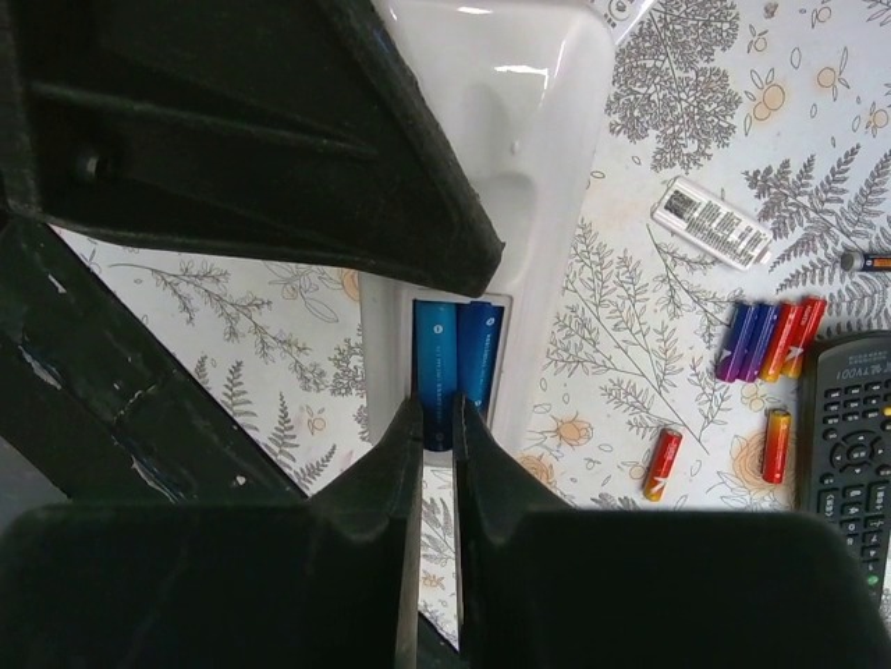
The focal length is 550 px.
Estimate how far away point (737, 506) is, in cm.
32.3
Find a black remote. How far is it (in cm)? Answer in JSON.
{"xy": [849, 446], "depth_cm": 28.4}
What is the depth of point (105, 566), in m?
0.032
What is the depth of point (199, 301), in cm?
29.3
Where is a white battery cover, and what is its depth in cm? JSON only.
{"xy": [712, 222], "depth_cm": 26.7}
